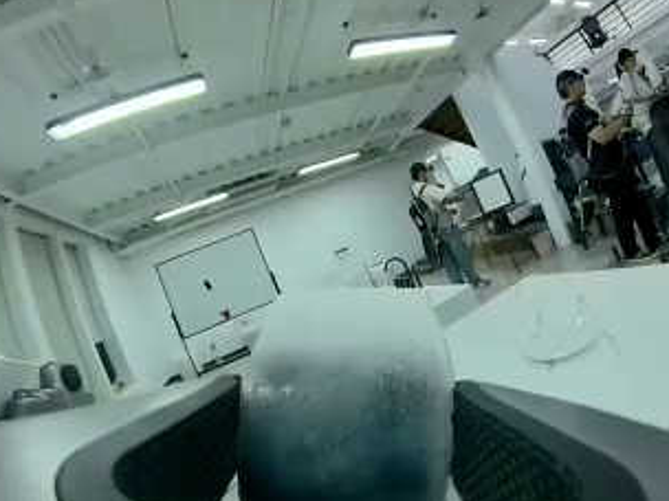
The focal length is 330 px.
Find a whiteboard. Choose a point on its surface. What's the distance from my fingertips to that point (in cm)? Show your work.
Where the fingertips would meet: pixel (333, 381), depth: about 10.7 cm
Whiteboard: pixel (216, 282), depth: about 368.1 cm
Ahead = object depth - fingertip depth = 368.1 - 10.7 = 357.4 cm
Right of the fingertips: about -158.4 cm
Down from the fingertips: about 61.7 cm
Distance = sqrt(ahead^2 + right^2 + down^2) = sqrt(357.4^2 + (-158.4)^2 + 61.7^2) = 395.8 cm
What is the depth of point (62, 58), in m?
1.630
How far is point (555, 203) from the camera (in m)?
3.765
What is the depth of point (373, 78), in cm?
386.9
